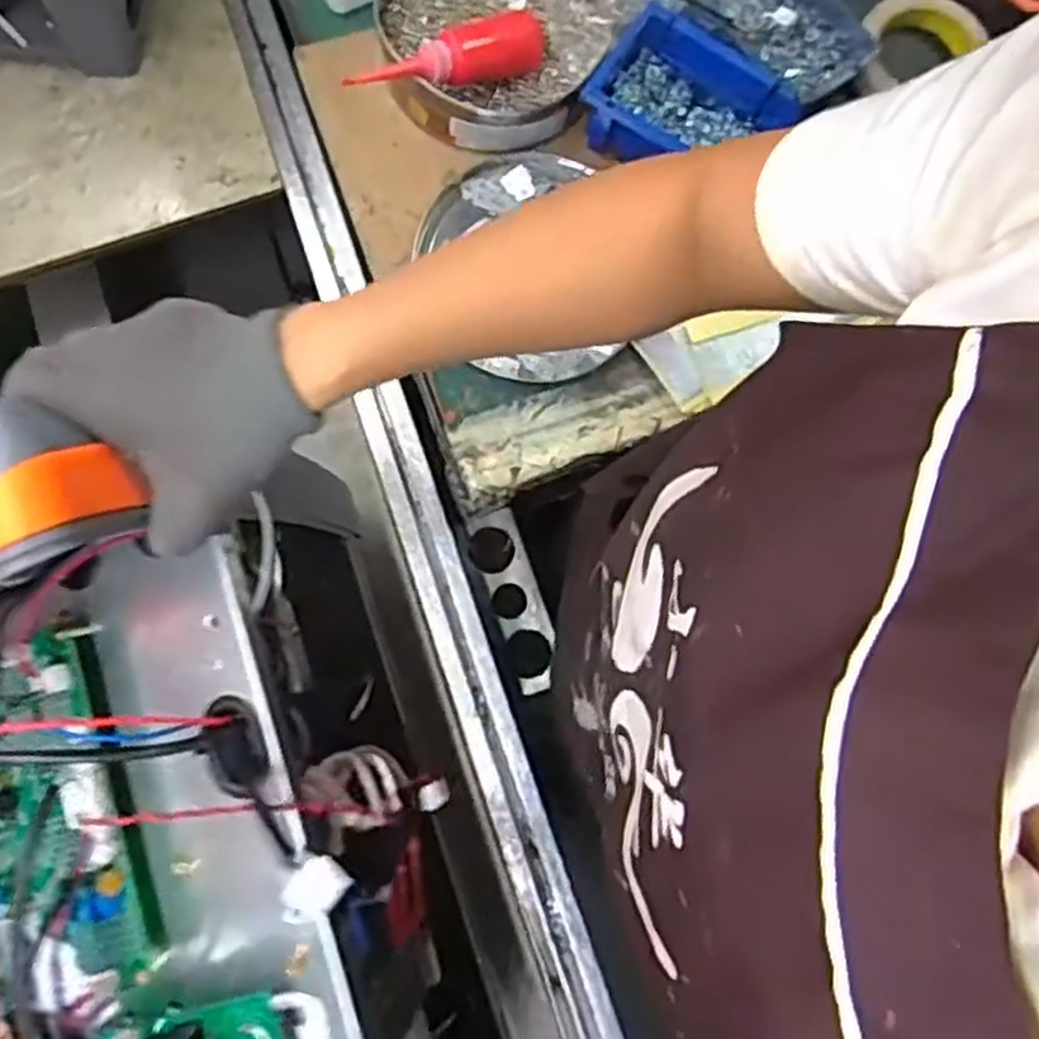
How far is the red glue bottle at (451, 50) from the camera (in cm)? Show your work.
Opposite edges: (345, 87), (546, 34)
Real size ≈ 16.4 cm
Size in the image = √((546 - 345)² + (87 - 34)²) = 208 px
Focal length ≈ 850 px
Depth = focal length × real size / size in the image = 850 × 16.4 / 208 = 67.0 cm
